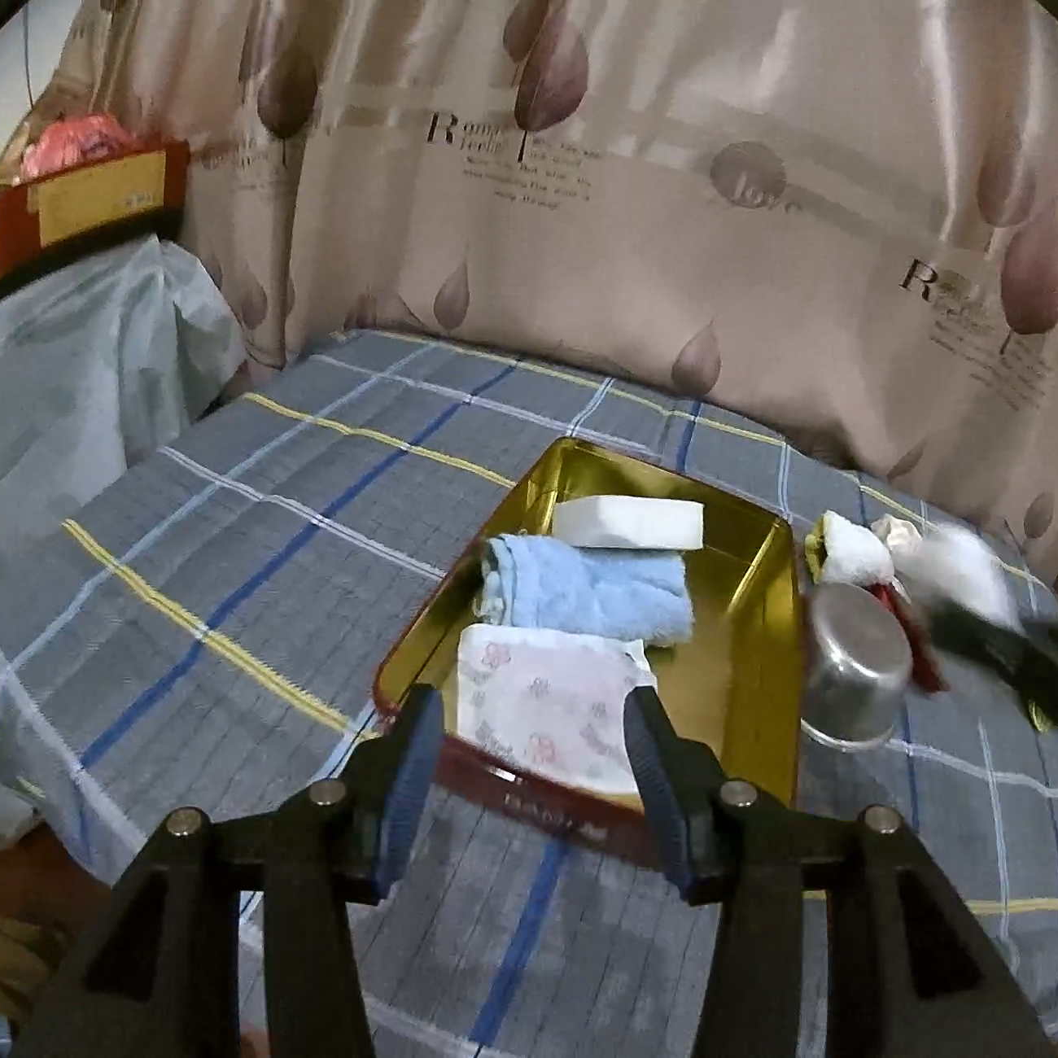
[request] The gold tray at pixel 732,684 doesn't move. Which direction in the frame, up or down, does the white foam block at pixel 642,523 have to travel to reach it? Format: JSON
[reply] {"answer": "down"}
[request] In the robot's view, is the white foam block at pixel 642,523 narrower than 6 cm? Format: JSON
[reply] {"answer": true}
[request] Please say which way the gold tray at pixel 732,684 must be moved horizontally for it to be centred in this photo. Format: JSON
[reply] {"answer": "left"}
